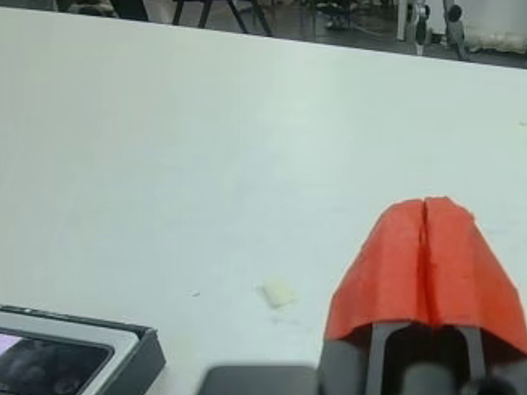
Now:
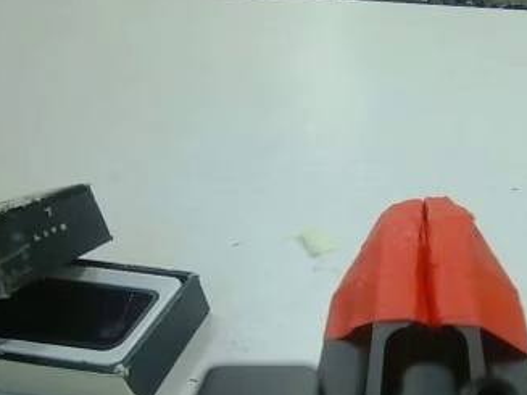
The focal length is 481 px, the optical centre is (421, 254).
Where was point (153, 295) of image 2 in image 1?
[109, 350]
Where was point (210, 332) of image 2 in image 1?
[164, 388]
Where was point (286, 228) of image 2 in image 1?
[248, 277]
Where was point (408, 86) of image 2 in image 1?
[377, 135]
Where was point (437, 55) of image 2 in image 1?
[406, 105]
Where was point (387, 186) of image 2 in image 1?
[350, 237]
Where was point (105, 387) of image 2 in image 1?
out of view
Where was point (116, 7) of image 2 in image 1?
[90, 37]
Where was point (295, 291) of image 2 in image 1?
[254, 343]
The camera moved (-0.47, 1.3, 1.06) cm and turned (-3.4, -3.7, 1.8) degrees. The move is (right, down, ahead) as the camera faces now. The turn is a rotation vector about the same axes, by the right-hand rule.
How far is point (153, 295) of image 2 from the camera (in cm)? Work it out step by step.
Same point in image 1: (109, 350)
Lens distortion: small
Without the rotation = (109, 350) rotated by (3.4, 3.7, -1.8) degrees = (157, 326)
Shift in y = 326 - 295 = 31 px
Pixels from centre = 326 - 254 = 72 px
Depth = (focal length · move down - pixels from centre · move ahead) / shift = (481 · 1.3 - 72 · 1.06) / 31 = (625.3 - 76.32) / 31 = 548.98 / 31 = 17.7 cm
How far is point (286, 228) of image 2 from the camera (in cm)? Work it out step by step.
Same point in image 1: (248, 277)
Lens distortion: small
Without the rotation = (248, 277) rotated by (3.4, 3.7, -1.8) degrees = (283, 253)
Shift in y = 253 - 228 = 25 px
Pixels from centre = 253 - 254 = -1 px
Depth = (focal length · move down - pixels from centre · move ahead) / shift = (481 · 1.3 - (-1) · 1.06) / 25 = (625.3 - (-1.06)) / 25 = 626.36 / 25 = 25.1 cm
